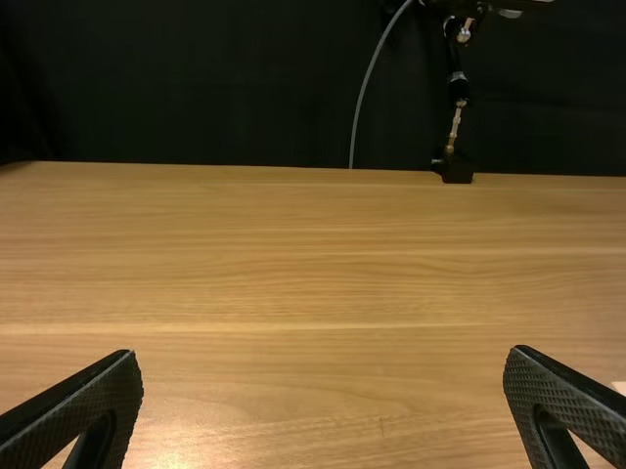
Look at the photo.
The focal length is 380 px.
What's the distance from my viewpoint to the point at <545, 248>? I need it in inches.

Around 17.2 inches.

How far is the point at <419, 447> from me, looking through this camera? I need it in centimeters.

Around 22.8 centimeters.

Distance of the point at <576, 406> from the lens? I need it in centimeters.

Around 6.2 centimeters.

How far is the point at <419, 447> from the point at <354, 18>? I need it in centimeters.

Around 57.0 centimeters.

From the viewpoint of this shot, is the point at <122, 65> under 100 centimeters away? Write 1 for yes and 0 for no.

1

